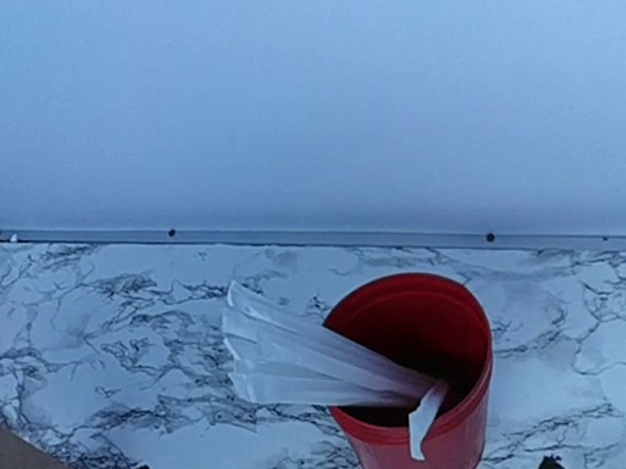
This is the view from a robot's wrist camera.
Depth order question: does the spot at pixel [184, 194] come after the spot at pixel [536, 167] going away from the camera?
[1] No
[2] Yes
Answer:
2
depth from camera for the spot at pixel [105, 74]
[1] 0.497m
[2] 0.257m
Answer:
1
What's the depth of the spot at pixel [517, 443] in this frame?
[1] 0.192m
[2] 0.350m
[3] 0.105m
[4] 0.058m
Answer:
2
